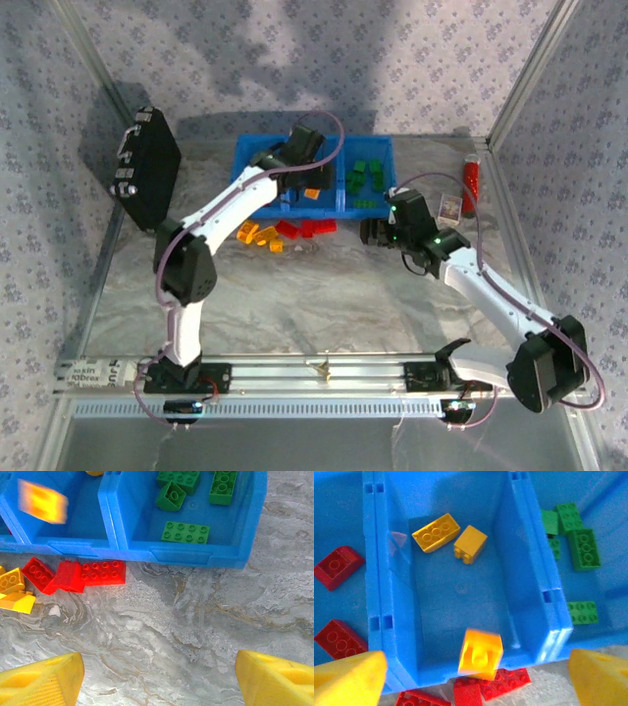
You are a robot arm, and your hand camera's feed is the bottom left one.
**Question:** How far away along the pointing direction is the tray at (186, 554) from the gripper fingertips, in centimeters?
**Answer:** 15.2 cm

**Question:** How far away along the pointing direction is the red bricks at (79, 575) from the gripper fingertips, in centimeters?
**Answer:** 19.7 cm

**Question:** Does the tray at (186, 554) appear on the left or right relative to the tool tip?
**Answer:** right

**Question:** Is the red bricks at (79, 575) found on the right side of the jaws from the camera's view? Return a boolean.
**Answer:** false

